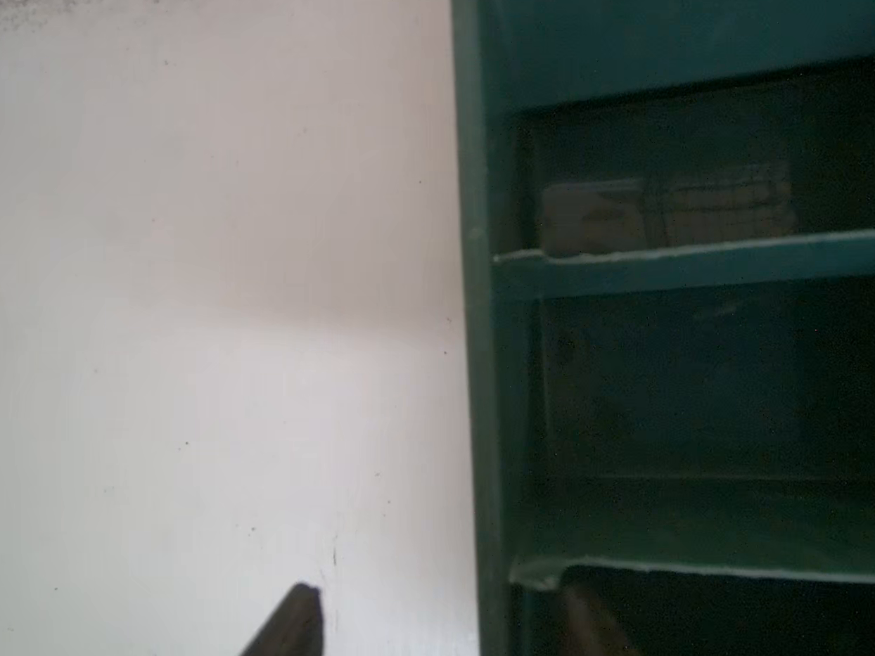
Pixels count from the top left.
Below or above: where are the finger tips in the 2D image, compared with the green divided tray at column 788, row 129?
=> below
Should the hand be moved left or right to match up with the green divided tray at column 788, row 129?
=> right
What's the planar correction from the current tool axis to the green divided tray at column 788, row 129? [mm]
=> 108 right, 78 up
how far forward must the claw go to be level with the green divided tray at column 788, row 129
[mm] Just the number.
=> 94
